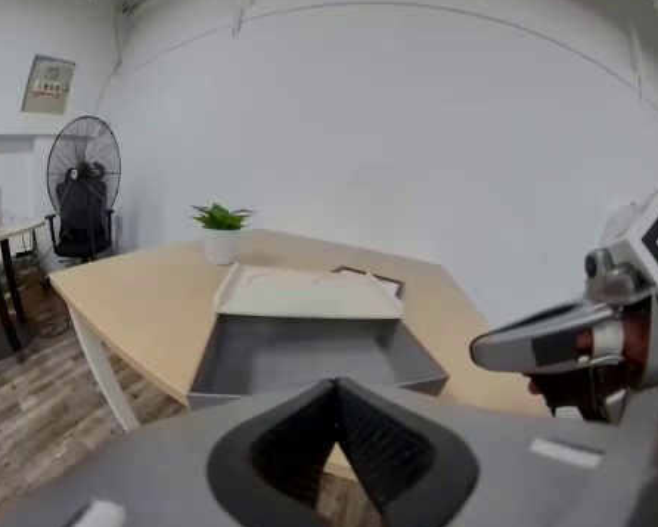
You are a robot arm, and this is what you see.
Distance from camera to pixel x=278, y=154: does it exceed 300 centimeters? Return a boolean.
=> false
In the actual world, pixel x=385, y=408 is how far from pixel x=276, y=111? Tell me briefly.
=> Looks like 138.5 centimeters.
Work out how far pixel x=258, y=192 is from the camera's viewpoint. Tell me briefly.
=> Its depth is about 121.7 centimeters.
